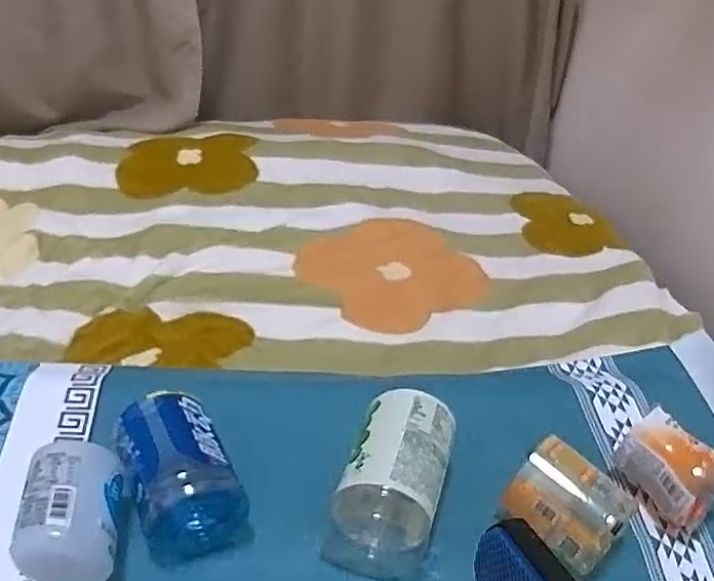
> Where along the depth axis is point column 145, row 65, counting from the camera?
About 1279 millimetres
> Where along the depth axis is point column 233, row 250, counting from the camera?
About 953 millimetres
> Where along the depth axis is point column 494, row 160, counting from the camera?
About 1358 millimetres
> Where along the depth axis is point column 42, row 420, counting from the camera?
About 418 millimetres
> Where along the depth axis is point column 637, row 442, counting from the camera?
About 421 millimetres
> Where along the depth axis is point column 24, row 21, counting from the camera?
About 1177 millimetres
